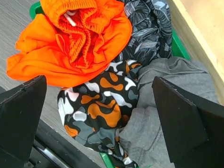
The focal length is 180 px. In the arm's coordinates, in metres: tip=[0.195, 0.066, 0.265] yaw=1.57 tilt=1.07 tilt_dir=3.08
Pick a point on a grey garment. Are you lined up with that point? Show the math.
Grey garment: at (143, 126)
Going straight down, the gripper lands at: (90, 88)
Gap right in the picture ~ 0.076 m
Gap up in the picture ~ -0.056 m
Picture right, in the arm's axes = (cos(yaw), sin(yaw)) = (cos(1.57), sin(1.57)) = (0.001, 1.000)
Picture up, in the arm's axes = (-sin(yaw), cos(yaw)) = (-1.000, 0.001)
Move = gap right * picture right + gap up * picture up = 0.076 * (0.001, 1.000) + (-0.056) * (-1.000, 0.001) = (0.056, 0.076) m
Goal = tip + move = (0.195, 0.066) + (0.056, 0.076) = (0.251, 0.142) m
Distance to move = sqrt(0.056**2 + 0.076**2) = 0.094 m
Lined up (within 0.02 m)? 0.094 >= 0.02, so no
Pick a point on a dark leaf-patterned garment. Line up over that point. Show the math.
Dark leaf-patterned garment: at (139, 16)
Going straight down, the gripper lands at: (90, 88)
Gap right in the picture ~ 0.089 m
Gap up in the picture ~ 0.132 m
Picture right, in the arm's axes = (cos(yaw), sin(yaw)) = (cos(1.57), sin(1.57)) = (0.001, 1.000)
Picture up, in the arm's axes = (-sin(yaw), cos(yaw)) = (-1.000, 0.001)
Move = gap right * picture right + gap up * picture up = 0.089 * (0.001, 1.000) + 0.132 * (-1.000, 0.001) = (-0.132, 0.089) m
Goal = tip + move = (0.195, 0.066) + (-0.132, 0.089) = (0.063, 0.155) m
Distance to move = sqrt((-0.132)**2 + 0.089**2) = 0.159 m
Lined up to begin with (within 0.02 m)? 0.159 >= 0.02, so no
